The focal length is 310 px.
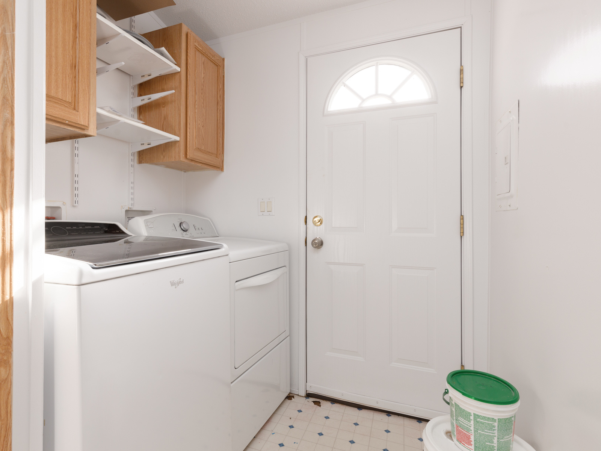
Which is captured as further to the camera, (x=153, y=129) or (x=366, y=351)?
(x=366, y=351)

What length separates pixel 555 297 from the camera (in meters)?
0.85

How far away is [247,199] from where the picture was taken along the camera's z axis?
2.13 metres

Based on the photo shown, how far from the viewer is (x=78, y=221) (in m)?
1.37

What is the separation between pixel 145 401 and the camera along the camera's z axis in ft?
2.94

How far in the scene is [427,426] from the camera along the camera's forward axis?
1079 mm

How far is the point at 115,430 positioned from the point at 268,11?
221 centimetres

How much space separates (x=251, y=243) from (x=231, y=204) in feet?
1.67

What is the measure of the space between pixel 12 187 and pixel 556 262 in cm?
135

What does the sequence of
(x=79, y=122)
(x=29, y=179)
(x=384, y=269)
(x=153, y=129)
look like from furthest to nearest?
(x=384, y=269) → (x=153, y=129) → (x=79, y=122) → (x=29, y=179)

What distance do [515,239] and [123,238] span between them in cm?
167

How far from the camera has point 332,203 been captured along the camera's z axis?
1938 millimetres

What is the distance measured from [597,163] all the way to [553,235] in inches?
10.1

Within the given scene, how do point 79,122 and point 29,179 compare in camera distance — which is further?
point 79,122

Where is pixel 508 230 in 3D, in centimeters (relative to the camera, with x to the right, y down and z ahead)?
(85, 2, 131)

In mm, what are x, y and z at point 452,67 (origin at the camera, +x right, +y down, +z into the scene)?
(828, -864, 1726)

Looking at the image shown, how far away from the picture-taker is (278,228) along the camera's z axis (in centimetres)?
205

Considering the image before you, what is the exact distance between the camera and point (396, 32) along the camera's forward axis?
1.80 meters

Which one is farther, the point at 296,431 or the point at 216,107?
the point at 216,107

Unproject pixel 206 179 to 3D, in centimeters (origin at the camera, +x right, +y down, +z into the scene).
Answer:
(-70, -34, 223)

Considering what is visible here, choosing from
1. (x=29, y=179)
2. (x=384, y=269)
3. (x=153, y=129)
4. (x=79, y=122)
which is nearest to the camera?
(x=29, y=179)

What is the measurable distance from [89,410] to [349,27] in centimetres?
219

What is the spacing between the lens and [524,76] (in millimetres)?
1121
